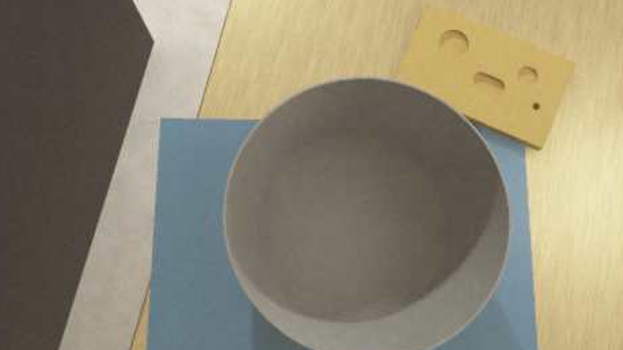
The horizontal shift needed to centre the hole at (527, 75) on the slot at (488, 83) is 3.5 centimetres.
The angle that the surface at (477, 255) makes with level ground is 78 degrees.
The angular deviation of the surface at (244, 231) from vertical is 17 degrees.
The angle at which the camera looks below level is 79 degrees.
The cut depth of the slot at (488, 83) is 0.5 centimetres.
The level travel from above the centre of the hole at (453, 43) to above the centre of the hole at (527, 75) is 7.0 centimetres.
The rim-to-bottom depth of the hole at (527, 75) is 0.4 centimetres.
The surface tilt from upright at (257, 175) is 17 degrees.
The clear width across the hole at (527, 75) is 1.8 centimetres.
